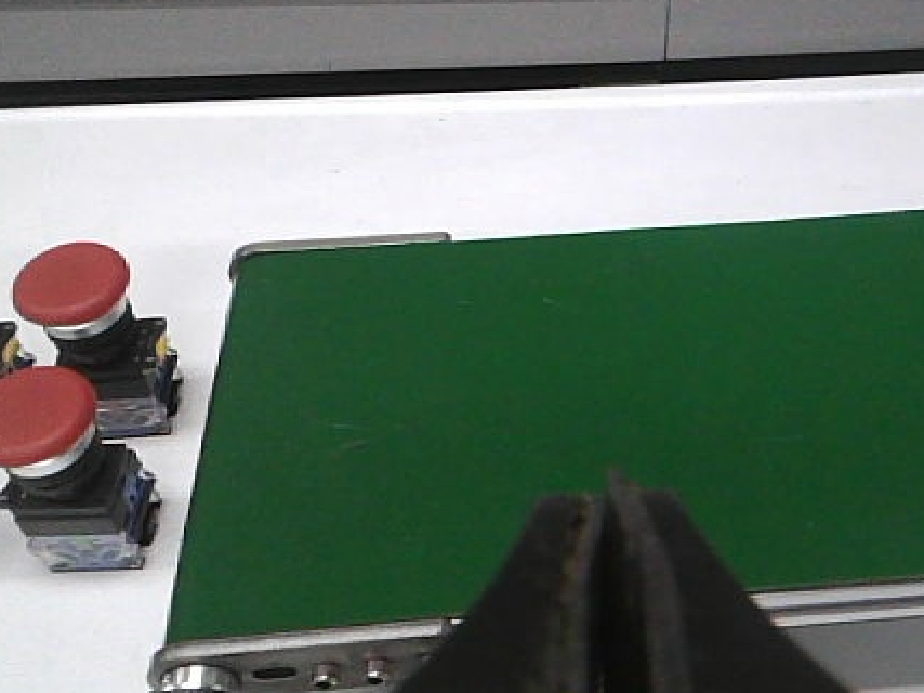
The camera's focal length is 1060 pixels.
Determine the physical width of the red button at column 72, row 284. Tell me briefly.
The red button at column 72, row 284 has a width of 3.8 centimetres.
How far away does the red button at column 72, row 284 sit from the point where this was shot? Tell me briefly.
The distance between the lens and the red button at column 72, row 284 is 36.6 centimetres.
